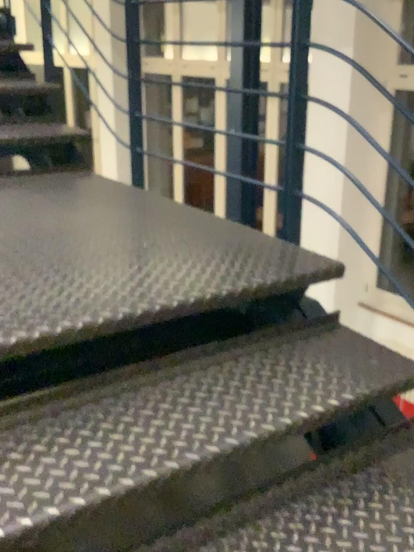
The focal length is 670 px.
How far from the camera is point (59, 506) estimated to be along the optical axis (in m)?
1.10

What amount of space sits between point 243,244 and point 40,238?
0.58m

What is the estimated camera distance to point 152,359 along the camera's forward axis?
1645 mm

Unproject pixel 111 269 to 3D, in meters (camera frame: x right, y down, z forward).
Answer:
(-0.23, -0.02, 1.67)

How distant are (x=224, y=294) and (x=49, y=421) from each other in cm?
48

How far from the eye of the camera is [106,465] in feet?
3.85

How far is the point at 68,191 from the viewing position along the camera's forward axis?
8.39 ft

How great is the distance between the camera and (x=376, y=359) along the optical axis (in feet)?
5.22

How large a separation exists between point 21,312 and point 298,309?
2.43ft

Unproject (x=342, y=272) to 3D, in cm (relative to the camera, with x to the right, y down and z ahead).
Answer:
(37, -1, 181)

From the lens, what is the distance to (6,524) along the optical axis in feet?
3.43

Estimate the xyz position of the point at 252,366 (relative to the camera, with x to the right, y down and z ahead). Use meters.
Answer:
(0.11, 0.21, 1.58)

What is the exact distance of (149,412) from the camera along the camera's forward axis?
4.45 ft

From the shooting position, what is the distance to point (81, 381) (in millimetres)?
1543

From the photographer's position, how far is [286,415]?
138cm
